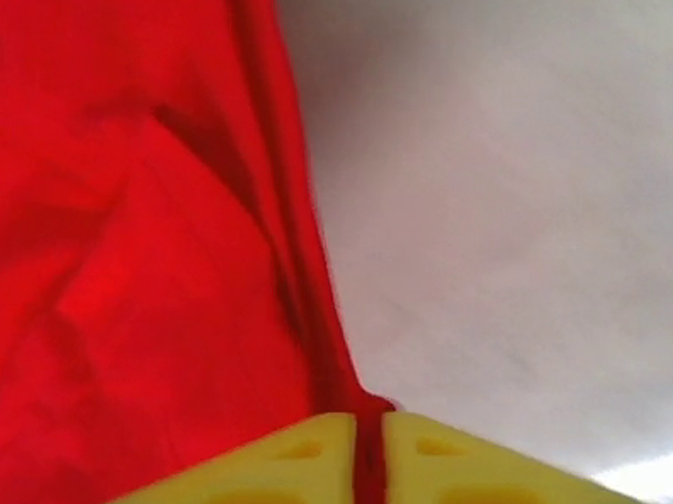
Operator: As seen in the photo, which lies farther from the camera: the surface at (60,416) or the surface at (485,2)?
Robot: The surface at (60,416).
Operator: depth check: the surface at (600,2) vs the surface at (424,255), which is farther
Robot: The surface at (424,255).
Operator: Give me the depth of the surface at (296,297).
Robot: 21.7cm.
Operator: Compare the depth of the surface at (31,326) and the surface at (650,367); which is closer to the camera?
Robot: The surface at (650,367).
